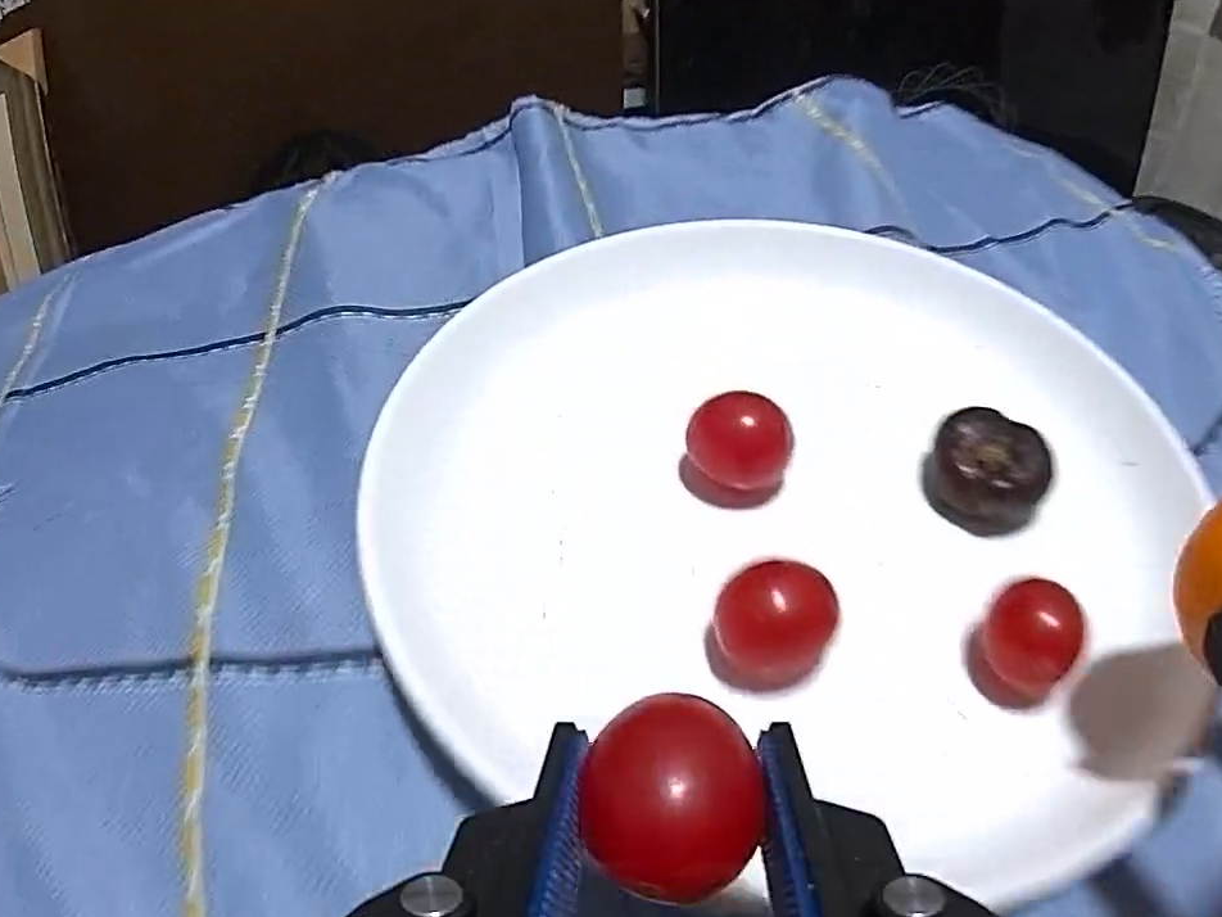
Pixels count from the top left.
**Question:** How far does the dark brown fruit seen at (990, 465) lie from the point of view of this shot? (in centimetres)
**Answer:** The depth is 22.5 cm.

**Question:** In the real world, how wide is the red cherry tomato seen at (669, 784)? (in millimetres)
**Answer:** 28 mm or so.

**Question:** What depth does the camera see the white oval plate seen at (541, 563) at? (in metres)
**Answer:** I'd estimate 0.221 m.

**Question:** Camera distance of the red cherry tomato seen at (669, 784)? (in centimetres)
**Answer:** It's 10.2 cm away.

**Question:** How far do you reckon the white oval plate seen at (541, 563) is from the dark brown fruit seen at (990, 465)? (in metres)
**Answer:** Looks like 0.137 m.

